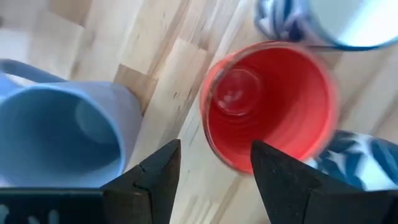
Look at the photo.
> Fingertips: closer than 7.4 cm to the blue-grey mug at <59, 134>? (Y/N)
N
> Horizontally speaking, is the red mug at <270, 106> right of the tool tip? (Y/N)
Y
> Say the depth of the red mug at <270, 106>. Tell me briefly.
Roughly 19.2 cm from the viewpoint.
